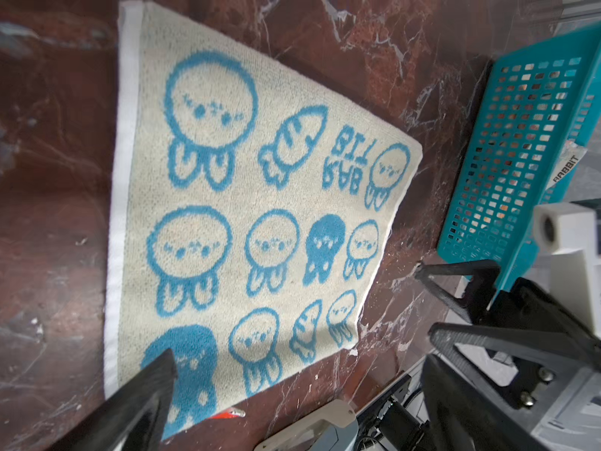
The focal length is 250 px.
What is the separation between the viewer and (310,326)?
26.1cm

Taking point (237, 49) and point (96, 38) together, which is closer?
point (96, 38)

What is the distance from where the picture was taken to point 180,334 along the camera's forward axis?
0.557 ft

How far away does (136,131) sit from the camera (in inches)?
4.58

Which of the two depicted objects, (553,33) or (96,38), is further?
(553,33)

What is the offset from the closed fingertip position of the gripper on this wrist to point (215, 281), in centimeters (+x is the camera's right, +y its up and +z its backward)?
(-5.6, 1.5, -7.8)

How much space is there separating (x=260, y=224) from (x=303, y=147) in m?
0.061

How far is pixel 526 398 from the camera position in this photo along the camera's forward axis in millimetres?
169

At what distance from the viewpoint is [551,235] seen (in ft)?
0.634

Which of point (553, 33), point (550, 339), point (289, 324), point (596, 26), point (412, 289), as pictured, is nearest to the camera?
point (550, 339)

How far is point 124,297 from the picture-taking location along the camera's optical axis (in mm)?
139

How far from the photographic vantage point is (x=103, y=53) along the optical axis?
4.26 inches

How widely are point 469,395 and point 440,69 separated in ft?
1.008

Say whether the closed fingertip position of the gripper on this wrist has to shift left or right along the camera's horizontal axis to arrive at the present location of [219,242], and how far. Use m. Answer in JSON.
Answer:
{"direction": "left", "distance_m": 0.051}

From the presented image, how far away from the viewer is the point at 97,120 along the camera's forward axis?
0.114 meters

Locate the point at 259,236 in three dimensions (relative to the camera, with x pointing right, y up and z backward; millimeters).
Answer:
(-30, -8, -185)

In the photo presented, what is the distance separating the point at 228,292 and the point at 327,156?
0.401 ft

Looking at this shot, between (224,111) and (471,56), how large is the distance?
332mm

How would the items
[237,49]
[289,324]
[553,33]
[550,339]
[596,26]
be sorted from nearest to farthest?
1. [237,49]
2. [550,339]
3. [289,324]
4. [596,26]
5. [553,33]

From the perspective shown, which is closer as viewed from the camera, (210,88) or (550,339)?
(210,88)

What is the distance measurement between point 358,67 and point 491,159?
264mm

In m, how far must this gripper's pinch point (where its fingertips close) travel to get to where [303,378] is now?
0.239

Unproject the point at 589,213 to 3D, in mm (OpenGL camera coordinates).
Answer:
(195, 8, -174)

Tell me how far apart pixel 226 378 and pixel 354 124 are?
20.6 cm

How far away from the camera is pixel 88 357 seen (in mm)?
144

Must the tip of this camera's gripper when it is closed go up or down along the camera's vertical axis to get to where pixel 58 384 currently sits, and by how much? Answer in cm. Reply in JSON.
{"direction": "down", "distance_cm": 3.1}

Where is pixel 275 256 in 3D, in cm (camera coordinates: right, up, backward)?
(-2.0, -2.3, -20.0)
